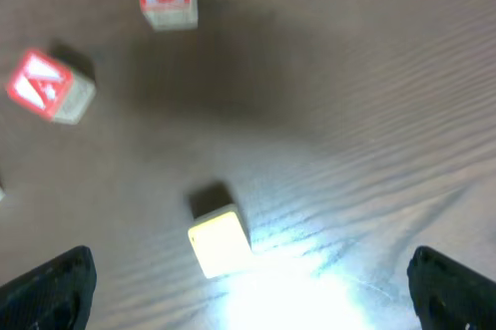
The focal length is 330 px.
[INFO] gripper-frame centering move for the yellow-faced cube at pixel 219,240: left 1.7 cm and down 5.8 cm
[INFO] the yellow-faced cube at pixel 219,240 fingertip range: 9.7 cm
